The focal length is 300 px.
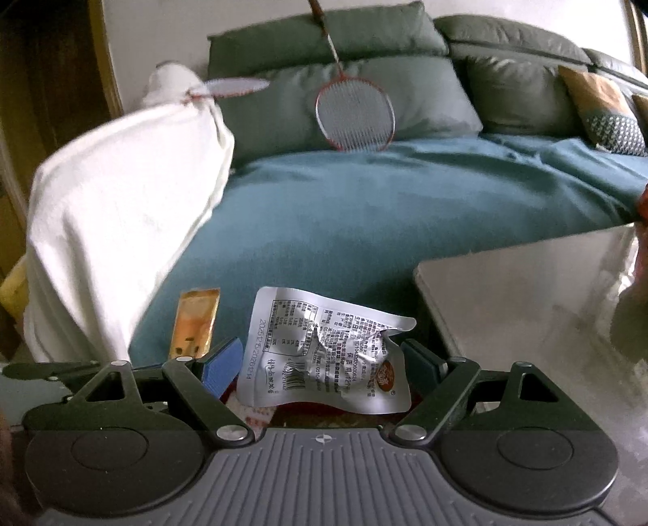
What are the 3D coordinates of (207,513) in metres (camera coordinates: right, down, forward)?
(-0.018, 0.037, 0.033)

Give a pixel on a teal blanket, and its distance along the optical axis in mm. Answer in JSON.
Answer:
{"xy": [384, 211], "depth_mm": 379}

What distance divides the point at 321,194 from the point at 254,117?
0.378m

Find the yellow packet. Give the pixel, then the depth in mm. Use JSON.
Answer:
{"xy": [195, 320], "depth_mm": 224}

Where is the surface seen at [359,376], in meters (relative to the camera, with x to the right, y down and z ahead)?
(0.016, 0.045, 0.126)

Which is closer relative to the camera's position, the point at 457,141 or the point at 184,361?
the point at 184,361

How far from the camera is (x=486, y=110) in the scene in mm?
770

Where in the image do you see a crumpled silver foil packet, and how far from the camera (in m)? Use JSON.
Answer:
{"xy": [325, 343], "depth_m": 0.132}

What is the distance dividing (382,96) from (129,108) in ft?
3.378

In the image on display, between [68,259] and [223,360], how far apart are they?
12.29 inches

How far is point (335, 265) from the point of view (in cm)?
31.9

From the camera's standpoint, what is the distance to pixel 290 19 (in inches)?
26.36

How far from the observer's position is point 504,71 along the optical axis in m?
0.706

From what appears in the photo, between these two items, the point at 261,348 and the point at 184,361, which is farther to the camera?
the point at 261,348

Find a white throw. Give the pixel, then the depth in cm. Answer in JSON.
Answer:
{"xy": [121, 211], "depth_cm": 31.1}

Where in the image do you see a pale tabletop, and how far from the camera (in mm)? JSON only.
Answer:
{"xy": [526, 315], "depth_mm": 212}

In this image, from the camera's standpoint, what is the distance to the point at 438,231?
1.069 ft

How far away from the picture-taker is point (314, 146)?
2.296 feet

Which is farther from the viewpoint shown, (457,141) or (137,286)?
(457,141)

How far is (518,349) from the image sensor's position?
0.620 ft

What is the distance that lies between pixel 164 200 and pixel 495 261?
43.6 centimetres

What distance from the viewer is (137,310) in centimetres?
33.5
